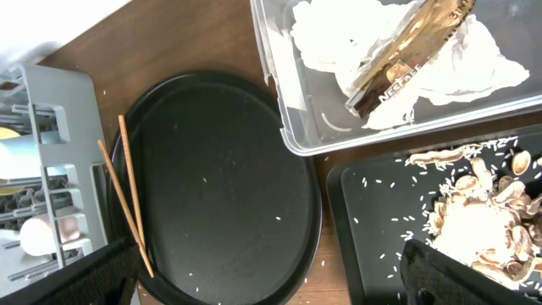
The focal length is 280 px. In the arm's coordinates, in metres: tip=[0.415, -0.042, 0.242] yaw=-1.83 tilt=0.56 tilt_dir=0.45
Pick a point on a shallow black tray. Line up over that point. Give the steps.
Shallow black tray: pixel (375, 203)
Spot straight below the gripper: (349, 180)
Error right in the picture ≈ 0.029 m
Error up in the picture ≈ -0.025 m
Picture right, in the arm's axes = (cos(yaw), sin(yaw)) = (cos(-1.83), sin(-1.83)) = (-0.256, -0.967)
Picture up, in the arm's axes = (-sin(yaw), cos(yaw)) = (0.967, -0.256)
Move = error right × picture right + error up × picture up = 0.029 × (-0.256, -0.967) + (-0.025) × (0.967, -0.256) = (-0.032, -0.022) m
Target = tip + move = (0.415, -0.042) + (-0.032, -0.022) = (0.383, -0.064) m
Length of the move = √((-0.032)² + (-0.022)²) = 0.039 m
Already lined up (within 0.02 m)? 0.039 ≥ 0.02, so no
